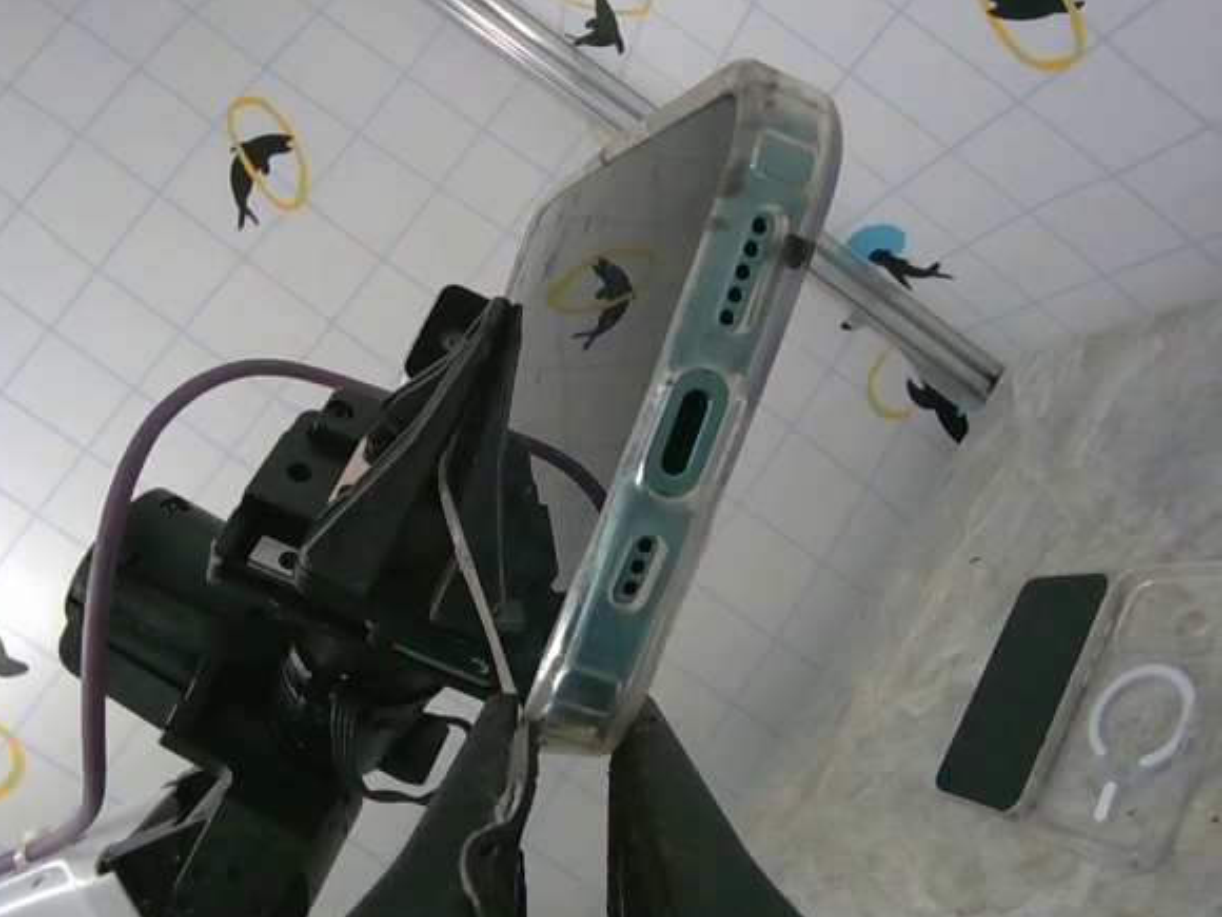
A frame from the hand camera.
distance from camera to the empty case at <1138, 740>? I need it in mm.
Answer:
386 mm.
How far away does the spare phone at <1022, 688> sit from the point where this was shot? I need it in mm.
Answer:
460 mm.
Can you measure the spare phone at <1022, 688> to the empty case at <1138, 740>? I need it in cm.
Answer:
7.5 cm.
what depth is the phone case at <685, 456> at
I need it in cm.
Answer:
8.1 cm.
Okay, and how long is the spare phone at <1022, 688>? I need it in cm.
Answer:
14.2 cm.
